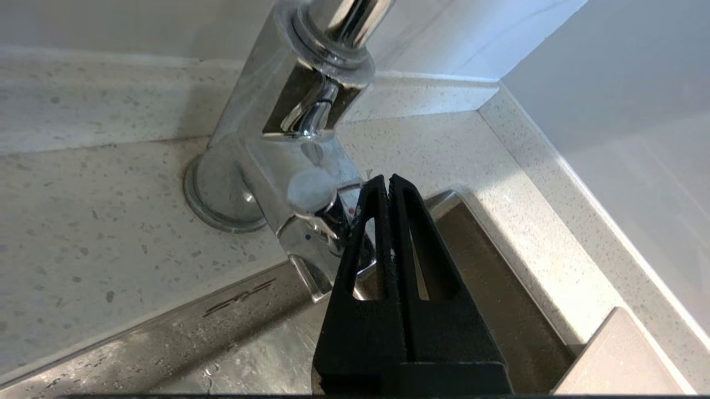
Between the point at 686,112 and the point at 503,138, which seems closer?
the point at 686,112

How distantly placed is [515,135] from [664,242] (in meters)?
0.218

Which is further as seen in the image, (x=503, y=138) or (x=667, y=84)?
(x=503, y=138)

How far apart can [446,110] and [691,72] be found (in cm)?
25.8

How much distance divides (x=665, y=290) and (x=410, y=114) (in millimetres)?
373

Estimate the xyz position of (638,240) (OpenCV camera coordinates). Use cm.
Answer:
(35.0, 4.3, 44.4)

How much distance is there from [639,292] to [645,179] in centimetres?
14.1

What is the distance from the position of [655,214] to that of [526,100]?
8.21 inches

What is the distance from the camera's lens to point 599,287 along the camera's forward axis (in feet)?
1.437

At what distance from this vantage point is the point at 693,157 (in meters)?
0.397

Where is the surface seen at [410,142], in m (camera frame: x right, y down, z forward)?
(0.058, -0.067, 0.381)

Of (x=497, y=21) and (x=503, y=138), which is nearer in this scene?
(x=497, y=21)

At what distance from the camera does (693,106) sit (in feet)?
1.279

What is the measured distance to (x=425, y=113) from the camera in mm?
433

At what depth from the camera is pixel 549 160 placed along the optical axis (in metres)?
0.488

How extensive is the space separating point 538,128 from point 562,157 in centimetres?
5.0

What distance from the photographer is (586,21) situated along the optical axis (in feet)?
1.429

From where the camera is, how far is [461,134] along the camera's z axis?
462 millimetres

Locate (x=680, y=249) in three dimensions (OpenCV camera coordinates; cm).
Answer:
(37.9, 5.0, 41.9)

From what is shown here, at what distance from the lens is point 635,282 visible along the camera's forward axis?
0.449 m

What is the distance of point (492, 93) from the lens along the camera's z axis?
509 millimetres
